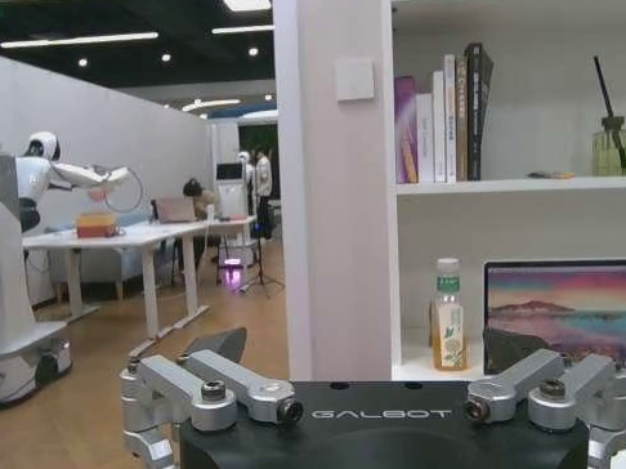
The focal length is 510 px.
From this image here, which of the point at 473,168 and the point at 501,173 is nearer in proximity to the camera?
the point at 473,168

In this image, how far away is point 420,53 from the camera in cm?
110.4

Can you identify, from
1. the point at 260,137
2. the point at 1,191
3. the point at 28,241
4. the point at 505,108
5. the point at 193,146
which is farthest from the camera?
the point at 193,146

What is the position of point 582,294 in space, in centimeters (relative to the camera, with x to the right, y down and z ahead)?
(44.7, 9.9, 81.6)

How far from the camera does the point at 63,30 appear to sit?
685.2 centimetres

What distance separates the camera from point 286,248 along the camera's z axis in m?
1.214

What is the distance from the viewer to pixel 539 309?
2.729 feet

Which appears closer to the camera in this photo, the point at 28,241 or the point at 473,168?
the point at 473,168

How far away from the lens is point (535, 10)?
3.077ft

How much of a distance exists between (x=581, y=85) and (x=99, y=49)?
6871 mm

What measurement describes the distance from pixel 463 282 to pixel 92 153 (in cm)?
468.7

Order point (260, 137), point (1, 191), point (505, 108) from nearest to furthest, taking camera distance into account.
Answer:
point (505, 108), point (1, 191), point (260, 137)

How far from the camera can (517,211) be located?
44.21 inches

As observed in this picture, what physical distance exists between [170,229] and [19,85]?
1763 mm

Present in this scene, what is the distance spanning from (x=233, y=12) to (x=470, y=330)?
629.2 centimetres

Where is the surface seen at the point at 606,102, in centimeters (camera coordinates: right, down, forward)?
(59.1, -26.7, 98.1)

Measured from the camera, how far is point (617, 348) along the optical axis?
0.824m

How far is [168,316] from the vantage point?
410.2cm

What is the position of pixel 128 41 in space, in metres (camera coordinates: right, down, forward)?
(-2.400, -2.513, 6.652)

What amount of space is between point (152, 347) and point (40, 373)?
0.689m

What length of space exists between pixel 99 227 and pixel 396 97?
2.993m

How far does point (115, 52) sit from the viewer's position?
6.692 metres

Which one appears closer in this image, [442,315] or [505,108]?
[442,315]
